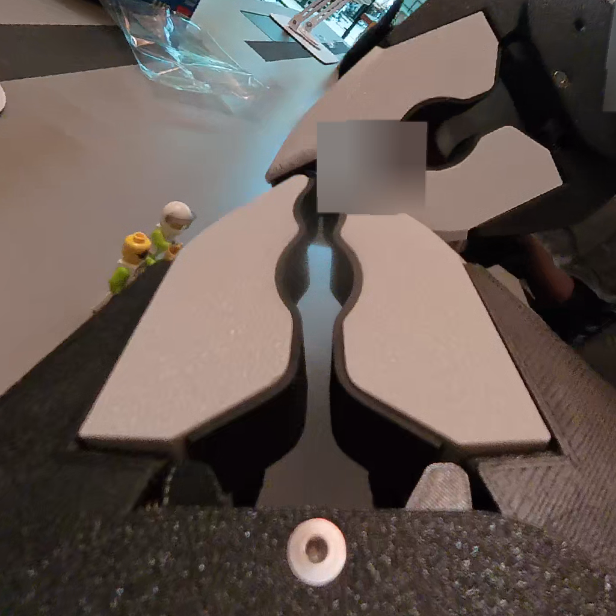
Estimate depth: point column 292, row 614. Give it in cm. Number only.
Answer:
5.1
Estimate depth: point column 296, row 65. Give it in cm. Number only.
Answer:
80.7
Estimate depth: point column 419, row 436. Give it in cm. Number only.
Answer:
6.8
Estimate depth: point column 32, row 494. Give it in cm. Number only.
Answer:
6.3
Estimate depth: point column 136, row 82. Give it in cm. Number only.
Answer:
36.0
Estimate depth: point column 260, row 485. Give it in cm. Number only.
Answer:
21.2
